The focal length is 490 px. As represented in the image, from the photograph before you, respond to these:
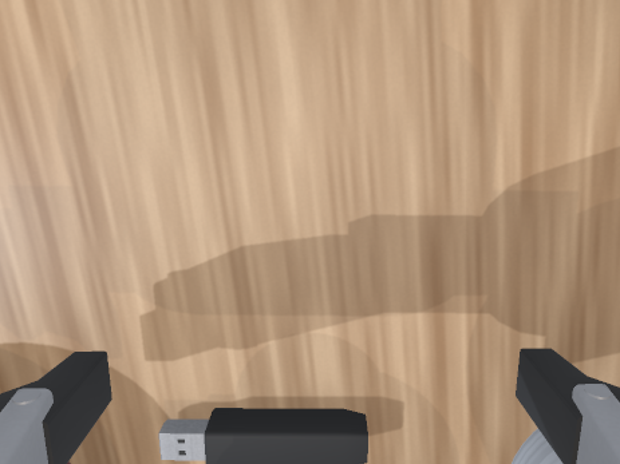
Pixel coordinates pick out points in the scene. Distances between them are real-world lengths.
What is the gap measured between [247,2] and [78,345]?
0.096 meters

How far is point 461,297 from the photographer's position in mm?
123

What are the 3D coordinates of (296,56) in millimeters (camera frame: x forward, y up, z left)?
(108, 39, 3)

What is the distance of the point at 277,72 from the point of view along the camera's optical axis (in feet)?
0.359

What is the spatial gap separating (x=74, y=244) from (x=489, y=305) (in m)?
0.105

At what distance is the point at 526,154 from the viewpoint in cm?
11.3

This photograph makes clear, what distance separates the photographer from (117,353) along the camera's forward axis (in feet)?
0.427

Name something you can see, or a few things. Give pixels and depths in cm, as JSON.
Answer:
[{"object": "plug", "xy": [269, 439], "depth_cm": 12.3}]

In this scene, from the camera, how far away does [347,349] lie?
0.128m

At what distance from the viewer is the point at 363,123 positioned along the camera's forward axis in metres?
0.112

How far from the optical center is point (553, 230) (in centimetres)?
11.8

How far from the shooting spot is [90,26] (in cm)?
10.8

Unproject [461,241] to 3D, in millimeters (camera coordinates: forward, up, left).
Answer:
(119, -2, -37)
